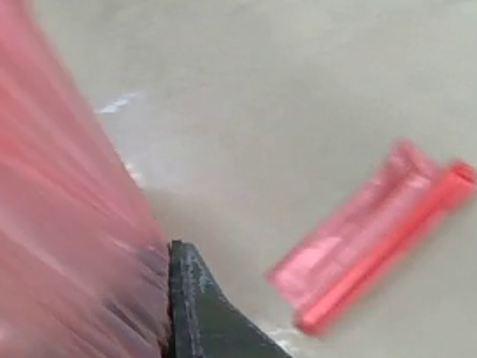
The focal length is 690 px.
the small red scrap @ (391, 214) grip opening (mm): 41
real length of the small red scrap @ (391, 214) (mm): 113
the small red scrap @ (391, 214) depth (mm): 377
